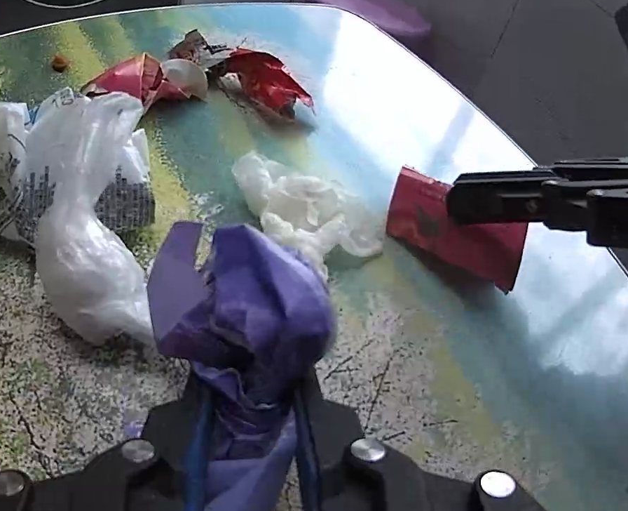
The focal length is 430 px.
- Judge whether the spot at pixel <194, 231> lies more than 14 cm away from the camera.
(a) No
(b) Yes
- a
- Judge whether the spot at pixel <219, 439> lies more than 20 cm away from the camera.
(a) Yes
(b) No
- b
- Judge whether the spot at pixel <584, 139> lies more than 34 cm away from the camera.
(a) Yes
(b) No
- a
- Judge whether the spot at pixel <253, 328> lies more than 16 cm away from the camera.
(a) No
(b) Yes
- a
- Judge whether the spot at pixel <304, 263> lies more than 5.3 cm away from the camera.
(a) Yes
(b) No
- a
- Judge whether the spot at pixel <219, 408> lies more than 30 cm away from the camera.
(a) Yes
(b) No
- b
